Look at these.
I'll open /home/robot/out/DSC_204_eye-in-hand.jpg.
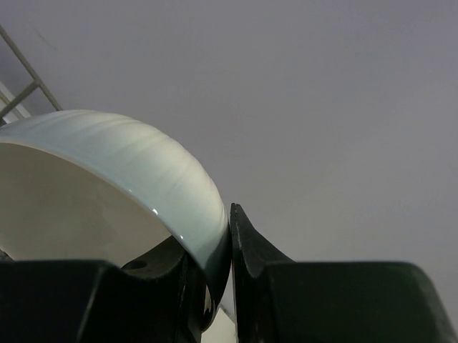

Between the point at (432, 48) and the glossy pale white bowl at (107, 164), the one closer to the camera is the glossy pale white bowl at (107, 164).
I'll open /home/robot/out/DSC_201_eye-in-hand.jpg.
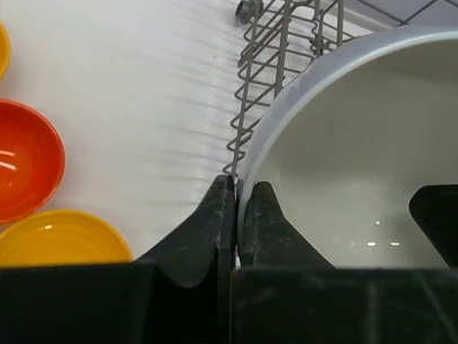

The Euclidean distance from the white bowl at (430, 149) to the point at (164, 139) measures 371 mm.
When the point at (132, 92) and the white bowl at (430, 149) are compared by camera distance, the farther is the point at (132, 92).
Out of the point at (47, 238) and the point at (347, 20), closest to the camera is the point at (47, 238).
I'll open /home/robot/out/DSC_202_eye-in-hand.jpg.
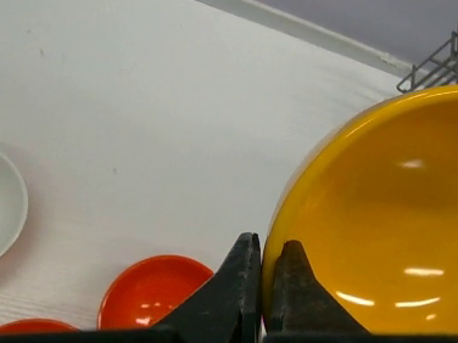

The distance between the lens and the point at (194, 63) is 556 mm.
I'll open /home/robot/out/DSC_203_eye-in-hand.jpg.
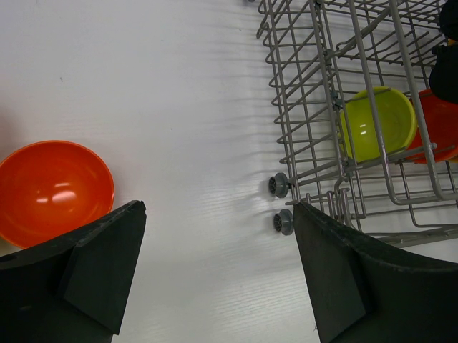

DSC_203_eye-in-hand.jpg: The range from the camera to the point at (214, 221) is 377 mm.
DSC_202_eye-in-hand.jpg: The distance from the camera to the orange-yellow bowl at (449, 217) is 163 mm.
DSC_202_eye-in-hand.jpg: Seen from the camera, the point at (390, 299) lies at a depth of 166 mm.
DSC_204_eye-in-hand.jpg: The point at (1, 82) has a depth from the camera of 382 mm.
